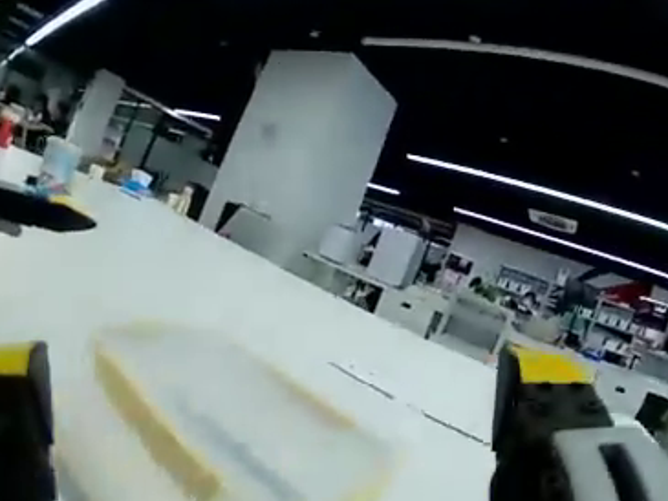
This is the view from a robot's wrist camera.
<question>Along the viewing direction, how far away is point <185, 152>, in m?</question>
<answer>Somewhere near 5.113 m.</answer>
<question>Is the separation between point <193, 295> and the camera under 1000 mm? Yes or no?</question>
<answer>yes</answer>
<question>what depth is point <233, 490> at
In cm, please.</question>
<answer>Close to 22.9 cm.</answer>
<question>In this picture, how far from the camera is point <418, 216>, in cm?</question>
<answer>Looks like 582.0 cm.</answer>
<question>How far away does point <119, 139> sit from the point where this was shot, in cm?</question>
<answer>Close to 513.6 cm.</answer>
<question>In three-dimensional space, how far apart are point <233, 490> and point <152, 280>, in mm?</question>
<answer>That's roughly 483 mm.</answer>
